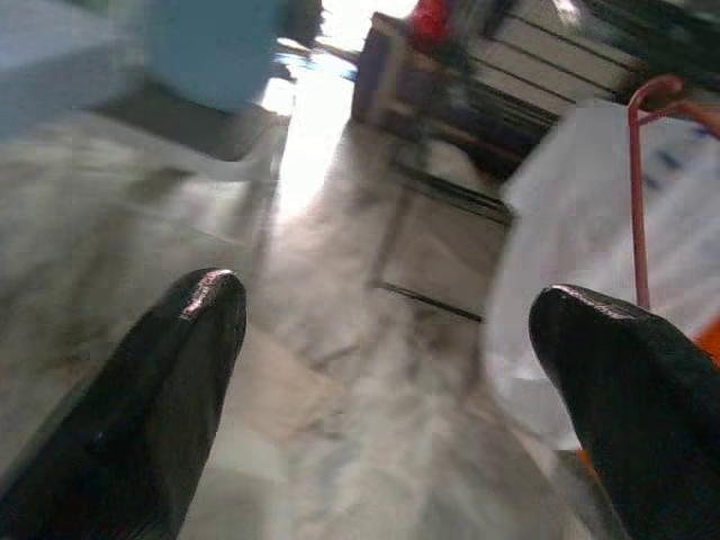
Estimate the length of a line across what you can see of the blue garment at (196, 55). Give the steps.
Real size ~ 25.2 cm
Endpoints: (146, 55), (271, 55)
Size in the image = 271 - 146 = 125 px
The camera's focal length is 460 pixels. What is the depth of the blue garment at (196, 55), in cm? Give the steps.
Depth = focal length * real size / size in the image = 460 * 25.2 / 125 = 92.7 cm
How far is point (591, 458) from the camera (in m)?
0.084
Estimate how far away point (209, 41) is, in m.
0.933
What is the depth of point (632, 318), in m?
0.077
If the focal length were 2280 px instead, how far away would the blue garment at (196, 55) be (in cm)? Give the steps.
Depth = focal length * real size / size in the image = 2280 * 25.2 / 125 = 459.6 cm
